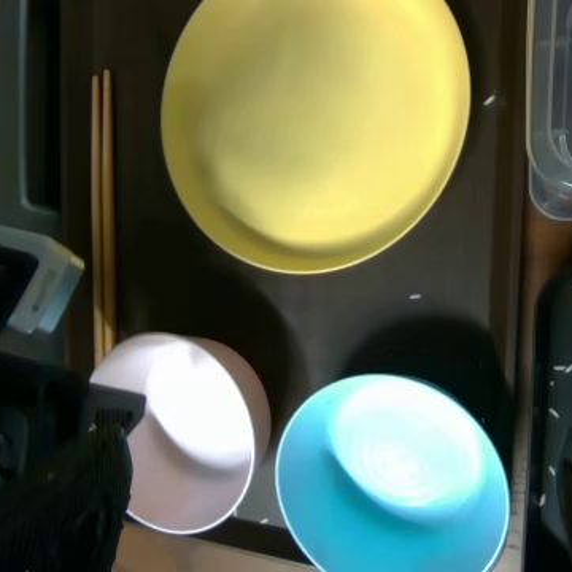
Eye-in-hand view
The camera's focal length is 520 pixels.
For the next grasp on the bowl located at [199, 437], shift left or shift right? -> Left, as far as I can tell.
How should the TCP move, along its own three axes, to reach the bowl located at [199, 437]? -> It's 9.3 centimeters to the left, 16.6 centimeters down and 19.8 centimeters forward in the gripper's frame.
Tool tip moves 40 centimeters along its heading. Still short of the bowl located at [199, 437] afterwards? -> no
